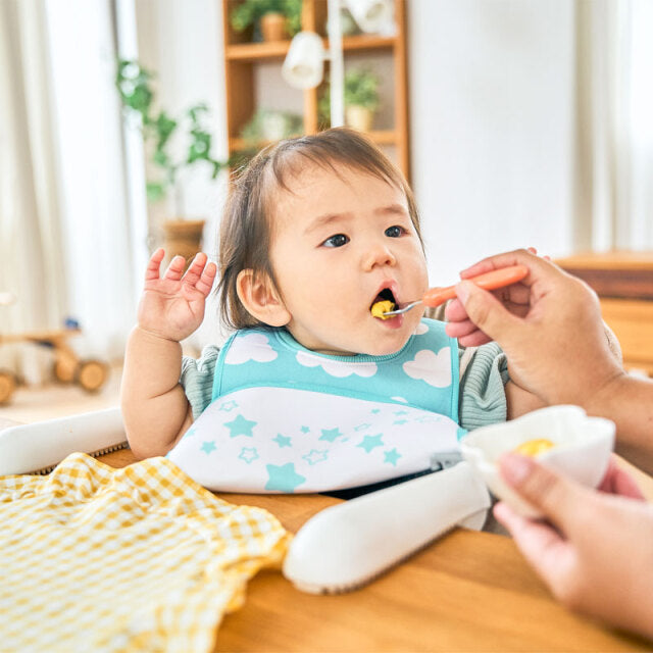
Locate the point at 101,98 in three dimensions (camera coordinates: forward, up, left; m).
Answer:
(4.34, 1.30, 1.28)

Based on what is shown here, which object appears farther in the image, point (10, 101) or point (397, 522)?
point (10, 101)

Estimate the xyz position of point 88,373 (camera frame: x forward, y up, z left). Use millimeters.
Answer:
(3738, -233, 1172)

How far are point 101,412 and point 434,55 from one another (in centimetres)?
358

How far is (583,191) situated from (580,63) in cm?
61

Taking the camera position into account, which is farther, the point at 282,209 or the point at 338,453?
the point at 282,209

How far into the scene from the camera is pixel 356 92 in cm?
407

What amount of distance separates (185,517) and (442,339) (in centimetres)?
45

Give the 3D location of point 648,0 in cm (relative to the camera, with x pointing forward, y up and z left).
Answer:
(336, 144, -142)

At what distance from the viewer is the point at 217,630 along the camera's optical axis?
47 cm

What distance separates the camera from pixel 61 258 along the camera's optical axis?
4137 millimetres

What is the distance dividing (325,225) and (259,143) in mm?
3608

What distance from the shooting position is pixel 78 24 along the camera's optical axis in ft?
13.6

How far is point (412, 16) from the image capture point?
4039mm

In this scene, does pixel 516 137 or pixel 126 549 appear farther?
pixel 516 137

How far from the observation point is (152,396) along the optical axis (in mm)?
926

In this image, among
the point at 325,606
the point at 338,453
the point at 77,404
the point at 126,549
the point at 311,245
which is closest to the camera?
the point at 325,606

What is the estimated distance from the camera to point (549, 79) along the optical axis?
373cm

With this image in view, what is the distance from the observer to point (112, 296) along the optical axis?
4449 millimetres

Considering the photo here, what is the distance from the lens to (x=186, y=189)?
4.81m

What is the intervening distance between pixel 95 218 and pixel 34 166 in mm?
468

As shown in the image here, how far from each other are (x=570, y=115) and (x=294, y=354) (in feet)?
10.4

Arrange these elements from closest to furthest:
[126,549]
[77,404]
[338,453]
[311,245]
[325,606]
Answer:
[325,606]
[126,549]
[338,453]
[311,245]
[77,404]
